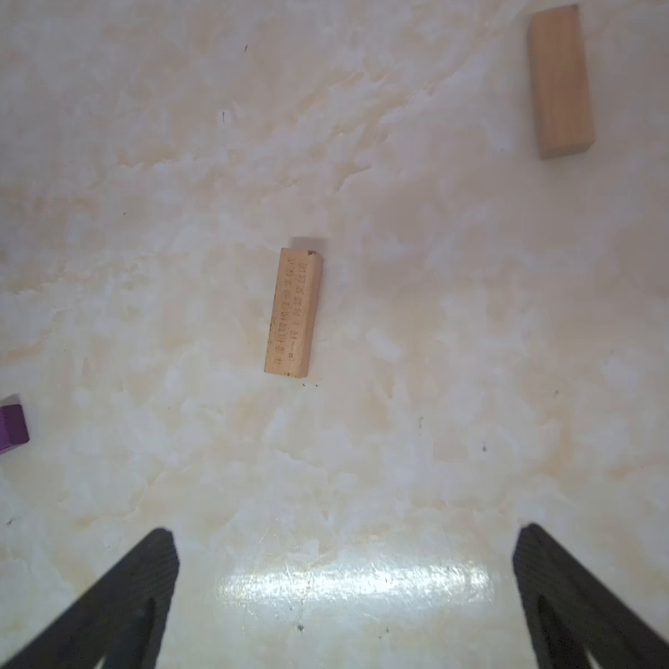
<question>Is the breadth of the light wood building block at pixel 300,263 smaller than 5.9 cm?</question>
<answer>yes</answer>
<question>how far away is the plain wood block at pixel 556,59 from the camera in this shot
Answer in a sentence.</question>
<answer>The photo places the plain wood block at pixel 556,59 at a depth of 21.1 cm.</answer>
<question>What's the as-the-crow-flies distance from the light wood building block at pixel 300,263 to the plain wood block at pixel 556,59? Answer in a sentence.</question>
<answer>Between the light wood building block at pixel 300,263 and the plain wood block at pixel 556,59, the distance is 18.2 cm.</answer>
